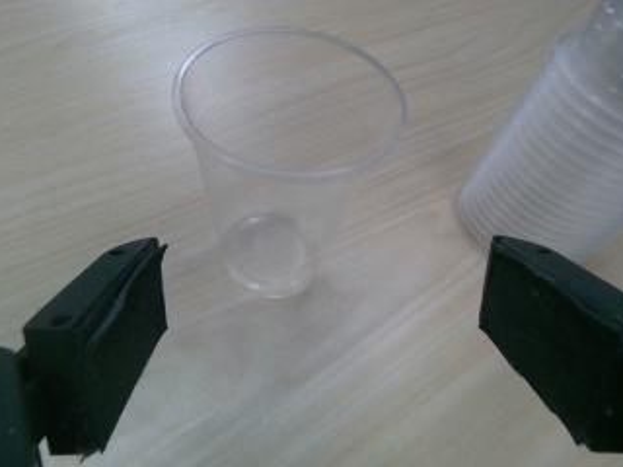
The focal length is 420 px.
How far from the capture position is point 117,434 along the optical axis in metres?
0.150

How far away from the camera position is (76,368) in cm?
6.2

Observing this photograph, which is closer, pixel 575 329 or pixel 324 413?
pixel 575 329

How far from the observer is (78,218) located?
0.197m

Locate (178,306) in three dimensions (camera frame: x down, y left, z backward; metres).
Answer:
(0.032, 0.059, -0.182)

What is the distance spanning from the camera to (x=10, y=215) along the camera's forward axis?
192 mm

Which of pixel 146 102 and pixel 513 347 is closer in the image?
pixel 513 347

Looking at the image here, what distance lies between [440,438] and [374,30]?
0.292 m

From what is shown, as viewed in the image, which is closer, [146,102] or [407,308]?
[407,308]

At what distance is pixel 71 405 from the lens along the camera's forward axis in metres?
0.064

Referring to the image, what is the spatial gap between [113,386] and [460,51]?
34.7 centimetres

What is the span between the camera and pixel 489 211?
0.688 feet

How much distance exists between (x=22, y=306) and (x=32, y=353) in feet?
0.441

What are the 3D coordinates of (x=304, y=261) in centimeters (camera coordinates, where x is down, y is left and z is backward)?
(1.3, 0.3, -19.4)

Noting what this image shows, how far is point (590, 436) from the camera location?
73 millimetres

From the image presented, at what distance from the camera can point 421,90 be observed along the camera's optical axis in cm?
29.9

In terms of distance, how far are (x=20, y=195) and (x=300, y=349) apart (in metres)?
0.156
